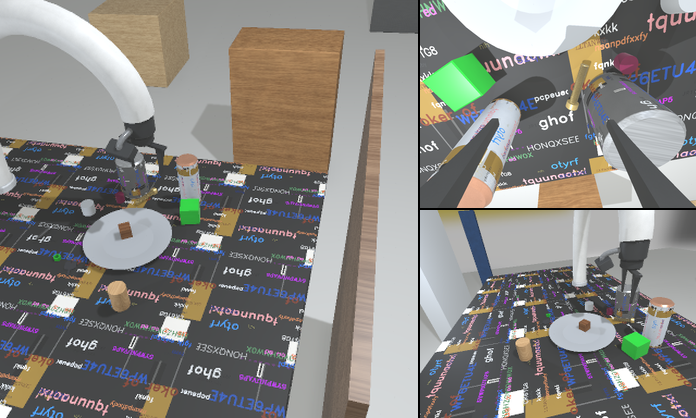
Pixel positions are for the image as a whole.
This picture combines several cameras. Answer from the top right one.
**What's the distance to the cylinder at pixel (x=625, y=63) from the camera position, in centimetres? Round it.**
18 centimetres

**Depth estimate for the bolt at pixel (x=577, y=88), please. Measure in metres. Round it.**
0.21 metres

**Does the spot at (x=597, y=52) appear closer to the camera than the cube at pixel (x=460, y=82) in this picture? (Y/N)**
N

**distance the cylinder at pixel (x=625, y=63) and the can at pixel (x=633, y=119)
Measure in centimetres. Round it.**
9 centimetres

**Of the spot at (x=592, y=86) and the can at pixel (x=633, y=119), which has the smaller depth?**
the can at pixel (x=633, y=119)

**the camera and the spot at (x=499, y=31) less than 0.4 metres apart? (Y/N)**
Y

